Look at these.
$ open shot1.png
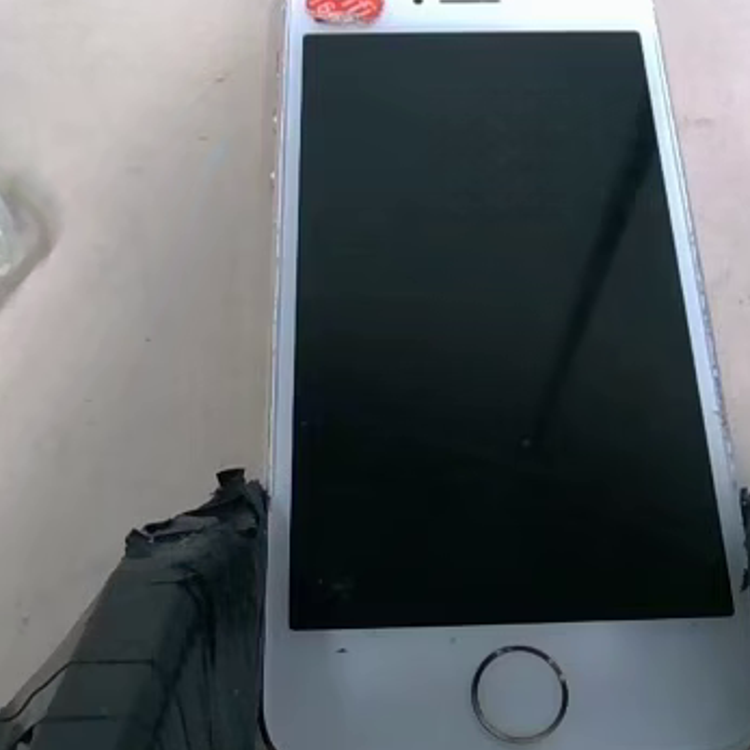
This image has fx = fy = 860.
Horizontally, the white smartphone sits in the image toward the right.
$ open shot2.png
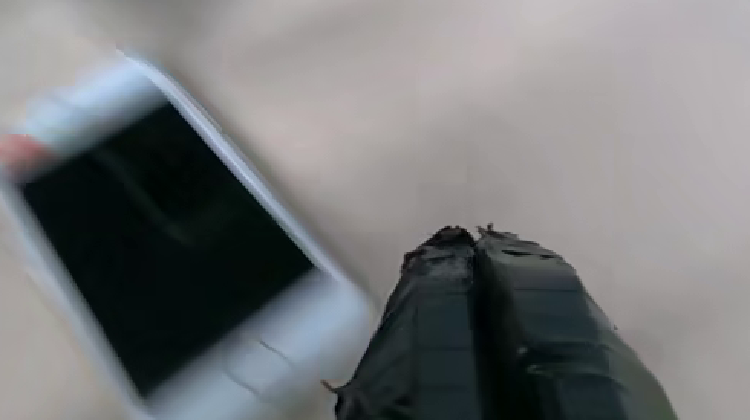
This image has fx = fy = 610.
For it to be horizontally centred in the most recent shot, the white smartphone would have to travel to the right.
